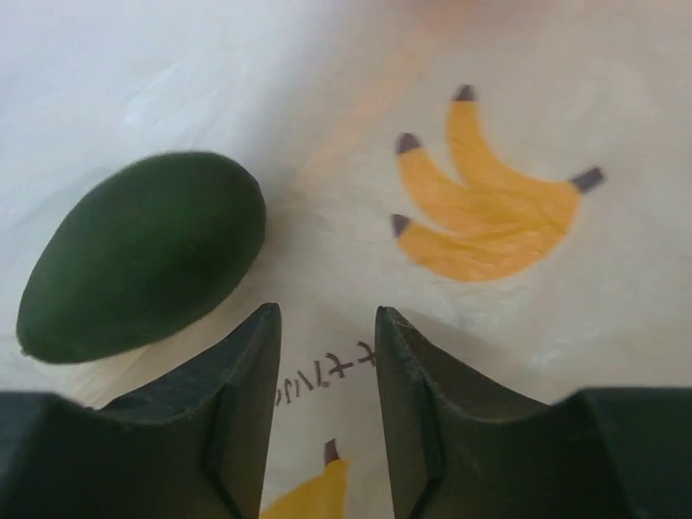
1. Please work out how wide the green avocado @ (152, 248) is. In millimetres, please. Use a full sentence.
The green avocado @ (152, 248) has a width of 57 millimetres.
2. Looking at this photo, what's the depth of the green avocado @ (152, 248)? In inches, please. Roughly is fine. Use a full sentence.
From the lens, the green avocado @ (152, 248) is about 6 inches away.
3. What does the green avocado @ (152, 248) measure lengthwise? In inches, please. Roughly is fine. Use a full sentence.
The physical length of the green avocado @ (152, 248) comes to roughly 4 inches.
